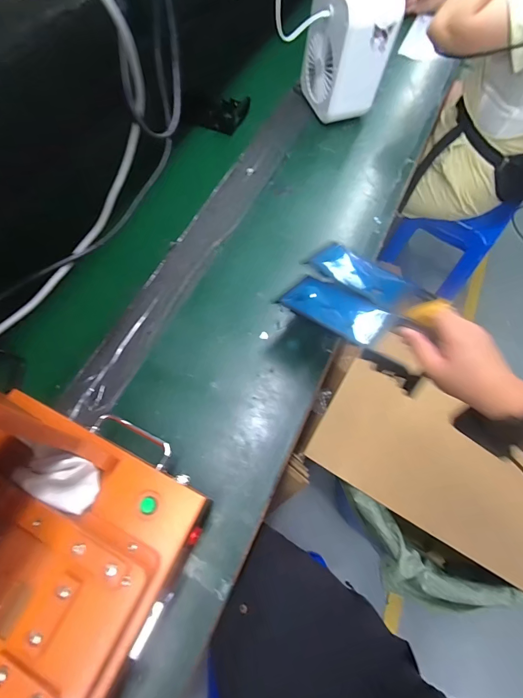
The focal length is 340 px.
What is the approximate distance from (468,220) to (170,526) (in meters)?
1.226

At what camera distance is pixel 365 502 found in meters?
0.723

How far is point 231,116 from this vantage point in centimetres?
75.9

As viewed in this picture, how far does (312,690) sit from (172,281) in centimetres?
60.4

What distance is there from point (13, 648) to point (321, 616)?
36.7 centimetres

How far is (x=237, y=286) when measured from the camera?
1.948 ft

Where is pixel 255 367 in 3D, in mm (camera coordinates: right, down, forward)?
(-15, 30, 537)

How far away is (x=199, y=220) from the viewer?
2.138 ft

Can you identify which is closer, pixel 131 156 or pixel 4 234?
pixel 131 156

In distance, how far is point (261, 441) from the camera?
1.611 ft

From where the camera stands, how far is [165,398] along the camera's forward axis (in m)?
0.504

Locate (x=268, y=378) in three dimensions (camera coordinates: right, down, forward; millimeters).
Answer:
(7, 47, 532)

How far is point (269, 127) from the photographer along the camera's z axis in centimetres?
77.3

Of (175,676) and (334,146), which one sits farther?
(334,146)

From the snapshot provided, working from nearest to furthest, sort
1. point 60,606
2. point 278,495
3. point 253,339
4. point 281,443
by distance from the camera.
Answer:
point 60,606, point 281,443, point 253,339, point 278,495

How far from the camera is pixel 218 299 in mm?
576

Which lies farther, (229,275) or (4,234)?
(4,234)

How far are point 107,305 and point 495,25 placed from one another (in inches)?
40.15

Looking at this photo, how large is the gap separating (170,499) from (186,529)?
34 millimetres

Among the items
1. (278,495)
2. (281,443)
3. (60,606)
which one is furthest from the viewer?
(278,495)

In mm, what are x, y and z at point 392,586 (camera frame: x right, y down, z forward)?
(251, 465, 677)

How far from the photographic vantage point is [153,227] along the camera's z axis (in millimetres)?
934

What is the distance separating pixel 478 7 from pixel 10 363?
3.544ft
